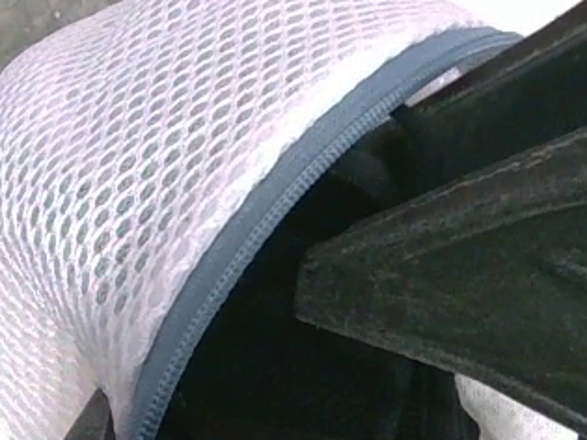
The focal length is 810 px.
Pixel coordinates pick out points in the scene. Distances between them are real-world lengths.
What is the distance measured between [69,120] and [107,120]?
0.01 m

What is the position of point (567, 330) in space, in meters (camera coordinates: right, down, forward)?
(0.033, 0.014, 0.103)

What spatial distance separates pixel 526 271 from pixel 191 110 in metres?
0.05

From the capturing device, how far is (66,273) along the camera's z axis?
0.12 metres

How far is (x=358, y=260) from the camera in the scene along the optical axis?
4.32 inches

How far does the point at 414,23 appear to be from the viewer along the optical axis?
127 millimetres

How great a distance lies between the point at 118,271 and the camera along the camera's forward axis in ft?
0.38

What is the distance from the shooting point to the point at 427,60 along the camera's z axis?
11.8 centimetres

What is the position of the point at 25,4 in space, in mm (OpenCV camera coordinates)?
(-75, -60, 224)

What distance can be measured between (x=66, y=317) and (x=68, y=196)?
0.80 inches

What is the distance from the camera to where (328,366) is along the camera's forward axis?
131 mm

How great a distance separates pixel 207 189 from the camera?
11.1cm

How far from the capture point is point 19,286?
0.14 m

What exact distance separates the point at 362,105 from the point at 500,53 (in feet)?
0.09

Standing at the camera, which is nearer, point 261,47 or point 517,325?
point 517,325

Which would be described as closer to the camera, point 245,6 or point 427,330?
point 427,330

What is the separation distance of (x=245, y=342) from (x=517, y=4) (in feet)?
0.83

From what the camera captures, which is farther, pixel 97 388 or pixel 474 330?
pixel 97 388

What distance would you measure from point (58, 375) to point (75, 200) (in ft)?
0.12

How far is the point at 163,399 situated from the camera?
0.10 meters

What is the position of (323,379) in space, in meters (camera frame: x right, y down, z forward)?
(0.005, 0.026, 0.132)
